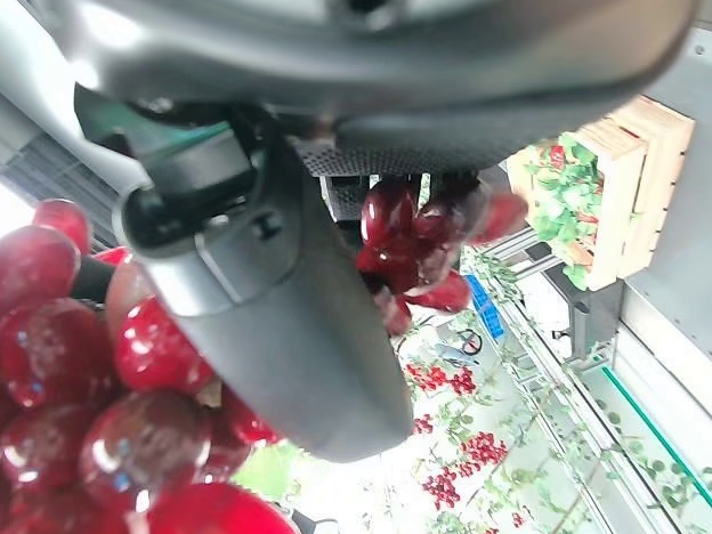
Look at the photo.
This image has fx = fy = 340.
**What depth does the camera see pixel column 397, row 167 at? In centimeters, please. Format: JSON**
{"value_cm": 8}

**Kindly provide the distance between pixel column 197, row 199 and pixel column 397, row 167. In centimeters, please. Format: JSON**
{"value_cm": 5}

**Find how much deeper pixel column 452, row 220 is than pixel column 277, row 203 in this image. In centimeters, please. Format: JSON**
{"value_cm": 6}

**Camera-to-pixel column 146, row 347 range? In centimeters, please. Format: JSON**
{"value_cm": 8}

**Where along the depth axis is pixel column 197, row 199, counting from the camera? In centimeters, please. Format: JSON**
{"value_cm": 6}

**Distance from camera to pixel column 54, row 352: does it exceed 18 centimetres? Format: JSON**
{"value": false}

